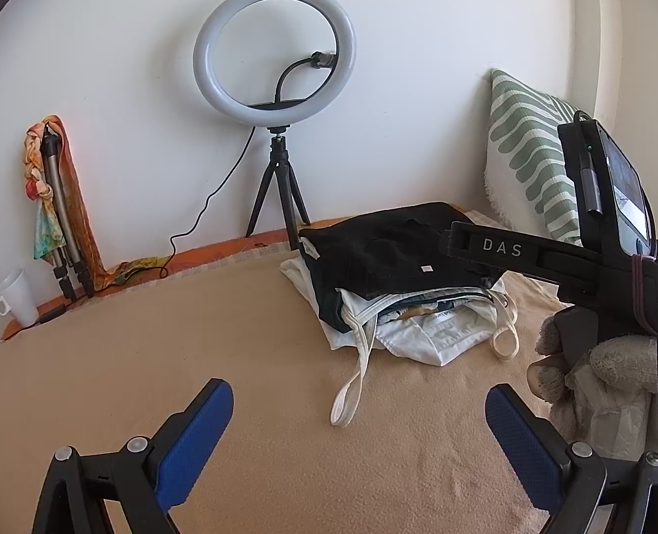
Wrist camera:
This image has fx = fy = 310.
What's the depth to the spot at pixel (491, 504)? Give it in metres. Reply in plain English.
In this image, the depth of the spot at pixel (491, 504) is roughly 0.165 m.
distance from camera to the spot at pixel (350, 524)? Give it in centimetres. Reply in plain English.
Relative to the camera, the spot at pixel (350, 524) sits at a depth of 16.8 cm.
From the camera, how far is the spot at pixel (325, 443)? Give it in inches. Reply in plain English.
The z-distance from the camera to the spot at pixel (325, 443) is 9.1 in.
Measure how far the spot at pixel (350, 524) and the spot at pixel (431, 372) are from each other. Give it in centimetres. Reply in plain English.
The distance of the spot at pixel (350, 524) from the spot at pixel (431, 372) is about 17.9 cm.
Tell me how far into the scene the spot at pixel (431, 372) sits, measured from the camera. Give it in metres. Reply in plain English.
The spot at pixel (431, 372) has a depth from the camera of 0.295 m.
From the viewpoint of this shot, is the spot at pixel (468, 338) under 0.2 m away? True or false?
False.
